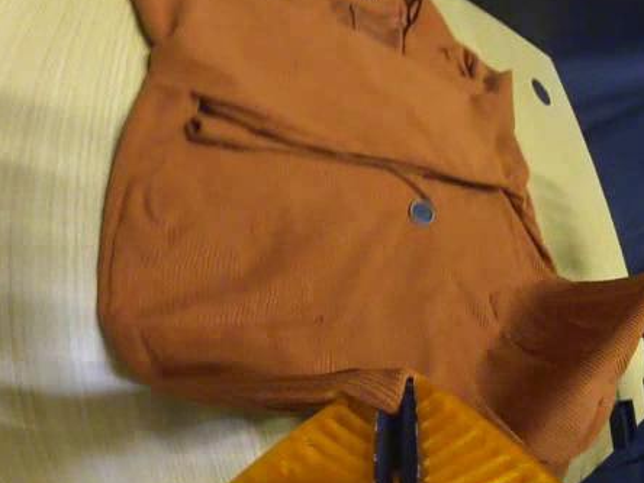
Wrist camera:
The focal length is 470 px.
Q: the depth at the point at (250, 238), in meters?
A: The camera is 0.260 m from the point at (250, 238).
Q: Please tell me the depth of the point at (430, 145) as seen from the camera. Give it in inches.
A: Depth: 14.4 in.
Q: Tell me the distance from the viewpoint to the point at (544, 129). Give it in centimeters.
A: Roughly 60.3 cm.
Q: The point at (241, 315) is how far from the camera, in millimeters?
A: Its depth is about 242 mm.
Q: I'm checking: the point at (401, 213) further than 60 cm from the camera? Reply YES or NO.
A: NO
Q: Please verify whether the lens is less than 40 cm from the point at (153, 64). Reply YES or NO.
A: YES
